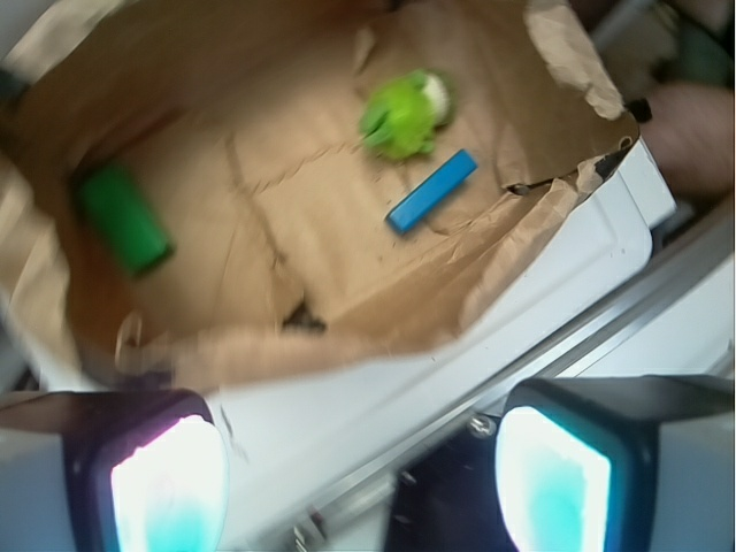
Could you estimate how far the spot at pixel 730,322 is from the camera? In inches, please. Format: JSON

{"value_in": 10.1}

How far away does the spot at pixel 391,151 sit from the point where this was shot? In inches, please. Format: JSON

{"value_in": 10.2}

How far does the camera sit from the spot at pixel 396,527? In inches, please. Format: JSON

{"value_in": 9.3}

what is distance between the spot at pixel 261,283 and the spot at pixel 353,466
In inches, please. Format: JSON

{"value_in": 5.3}

